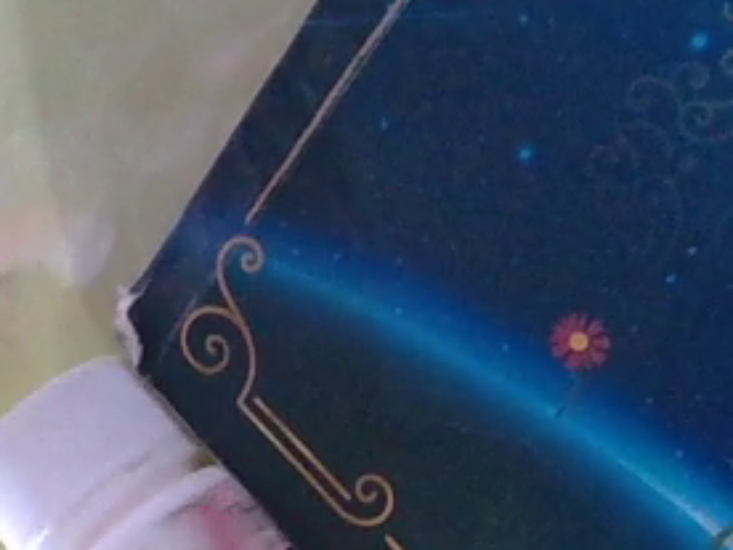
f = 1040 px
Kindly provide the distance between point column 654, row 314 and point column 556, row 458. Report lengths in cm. I'd say 1.7 cm.
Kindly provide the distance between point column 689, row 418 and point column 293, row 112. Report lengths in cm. I'd say 5.0 cm.
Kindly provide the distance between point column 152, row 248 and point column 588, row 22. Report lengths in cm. I'd say 6.3 cm.
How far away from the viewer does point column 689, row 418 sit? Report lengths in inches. I'd estimate 3.7 in.
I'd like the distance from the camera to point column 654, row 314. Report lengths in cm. It's roughly 9.5 cm from the lens.
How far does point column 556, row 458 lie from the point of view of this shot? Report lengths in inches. Estimated at 4.0 in.
